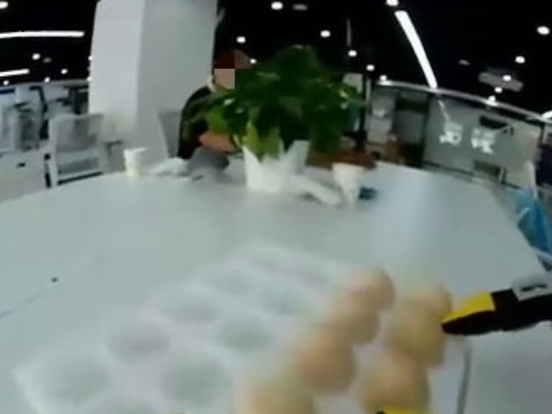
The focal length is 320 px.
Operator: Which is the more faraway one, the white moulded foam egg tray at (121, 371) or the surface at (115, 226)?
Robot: the surface at (115, 226)
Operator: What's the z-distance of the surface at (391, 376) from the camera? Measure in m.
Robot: 0.148 m
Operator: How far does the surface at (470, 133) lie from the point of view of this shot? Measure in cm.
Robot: 525.0 cm
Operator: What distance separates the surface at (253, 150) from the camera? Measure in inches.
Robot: 25.9 in
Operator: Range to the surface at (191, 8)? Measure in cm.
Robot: 304.2 cm
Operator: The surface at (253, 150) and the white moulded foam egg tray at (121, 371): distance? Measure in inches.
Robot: 21.4 in
